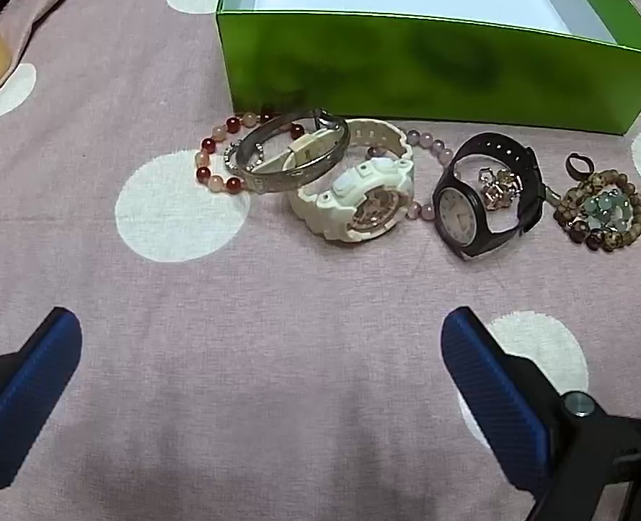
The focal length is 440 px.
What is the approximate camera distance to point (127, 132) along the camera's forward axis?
237 mm

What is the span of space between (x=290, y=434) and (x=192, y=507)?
5.2 cm

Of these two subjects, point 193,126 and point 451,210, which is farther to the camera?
point 193,126

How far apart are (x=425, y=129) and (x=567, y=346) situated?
0.474 ft

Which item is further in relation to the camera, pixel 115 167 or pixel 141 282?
pixel 115 167

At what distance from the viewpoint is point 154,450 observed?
16.8 centimetres

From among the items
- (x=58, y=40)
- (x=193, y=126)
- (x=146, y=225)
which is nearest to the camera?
(x=146, y=225)

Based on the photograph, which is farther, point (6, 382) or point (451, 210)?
point (451, 210)

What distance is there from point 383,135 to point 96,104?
18.2cm

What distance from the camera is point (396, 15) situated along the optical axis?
0.18 meters

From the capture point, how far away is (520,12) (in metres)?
0.30

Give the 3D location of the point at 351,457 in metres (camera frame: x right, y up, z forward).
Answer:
(0.015, -0.083, 0.173)

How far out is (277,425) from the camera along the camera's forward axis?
0.581ft

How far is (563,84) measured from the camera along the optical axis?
21.5 centimetres

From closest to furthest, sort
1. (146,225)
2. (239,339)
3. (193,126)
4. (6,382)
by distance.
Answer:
1. (6,382)
2. (239,339)
3. (146,225)
4. (193,126)

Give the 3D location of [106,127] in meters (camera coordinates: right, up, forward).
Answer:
(-0.130, 0.079, 0.238)

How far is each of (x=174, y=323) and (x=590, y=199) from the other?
0.23m

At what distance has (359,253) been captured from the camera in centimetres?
21.2

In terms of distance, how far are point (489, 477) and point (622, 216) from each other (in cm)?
16.5

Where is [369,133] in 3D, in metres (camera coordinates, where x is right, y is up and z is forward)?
(0.026, 0.065, 0.222)

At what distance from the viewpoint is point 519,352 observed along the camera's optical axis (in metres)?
0.19

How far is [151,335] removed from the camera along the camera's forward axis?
0.19 metres

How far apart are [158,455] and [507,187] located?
8.26 inches
